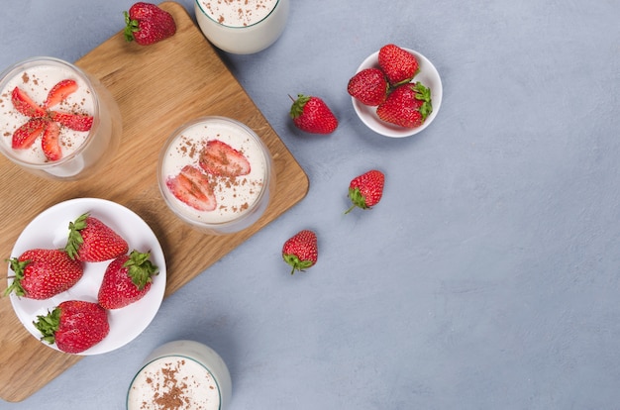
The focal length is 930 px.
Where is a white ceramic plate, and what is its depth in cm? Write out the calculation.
Location: (94, 273)
Endpoints: (47, 210), (142, 331)
Apparent size = sqrt((142 - 47)**2 + (331 - 210)**2) = 154 px
Real size ~ 11.8 cm
Distance = focal length * real size / apparent size = 930 * 11.8 / 154 = 71.3 cm
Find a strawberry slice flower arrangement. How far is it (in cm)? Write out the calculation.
Location: (48, 119)
Endpoints: (11, 146), (77, 87)
Apparent size = sqrt((77 - 11)**2 + (146 - 87)**2) = 89 px
Real size ~ 6.5 cm
Distance = focal length * real size / apparent size = 930 * 6.5 / 89 = 67.9 cm
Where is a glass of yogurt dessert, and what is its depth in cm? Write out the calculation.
Location: (216, 174)
Endpoints: (178, 128), (254, 222)
Apparent size = sqrt((254 - 178)**2 + (222 - 128)**2) = 121 px
Real size ~ 8.7 cm
Distance = focal length * real size / apparent size = 930 * 8.7 / 121 = 66.9 cm
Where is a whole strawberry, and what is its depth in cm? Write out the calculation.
Location: (43, 273)
Endpoints: (13, 278), (82, 267)
Apparent size = sqrt((82 - 13)**2 + (278 - 267)**2) = 70 px
Real size ~ 5.2 cm
Distance = focal length * real size / apparent size = 930 * 5.2 / 70 = 69.1 cm
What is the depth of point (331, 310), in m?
0.781
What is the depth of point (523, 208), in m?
0.785
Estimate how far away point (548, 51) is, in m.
0.783
